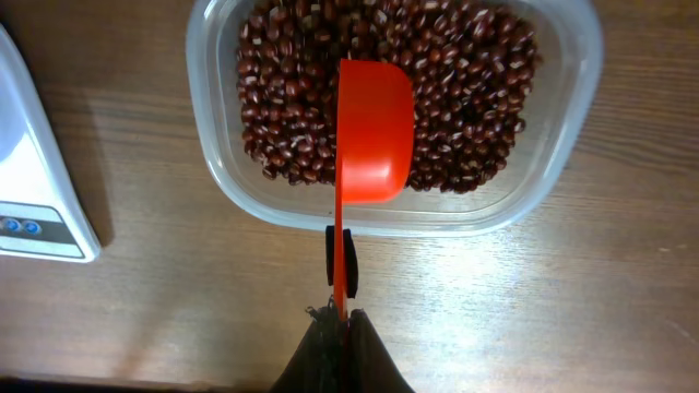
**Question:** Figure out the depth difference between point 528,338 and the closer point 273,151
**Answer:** 146 mm.

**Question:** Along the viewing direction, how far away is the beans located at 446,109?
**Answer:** 174 mm.

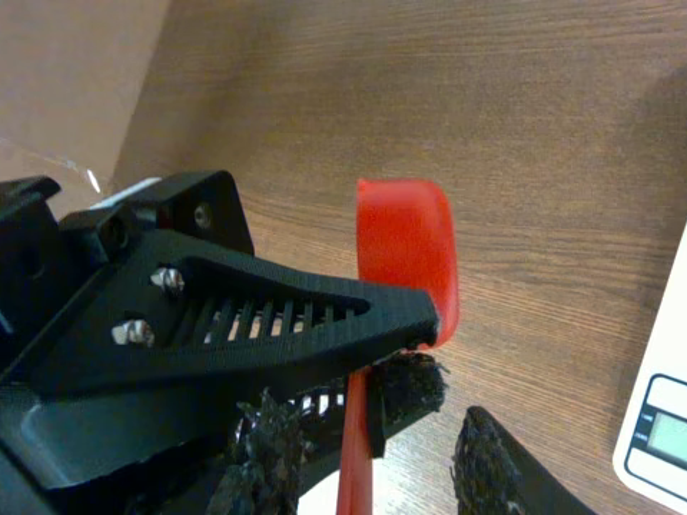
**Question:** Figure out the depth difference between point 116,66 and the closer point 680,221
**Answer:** 477 mm.

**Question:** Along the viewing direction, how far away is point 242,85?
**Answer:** 574 mm.

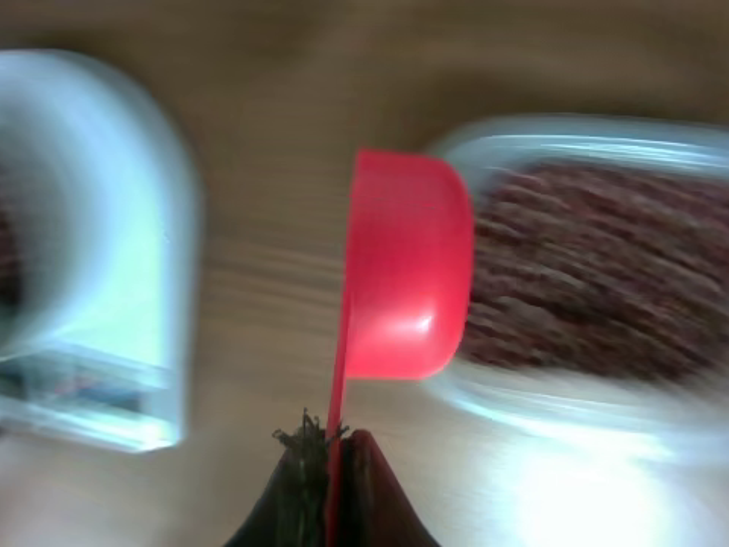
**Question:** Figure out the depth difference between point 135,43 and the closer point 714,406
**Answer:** 40 mm.

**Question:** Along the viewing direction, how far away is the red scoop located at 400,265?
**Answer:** 90 mm.

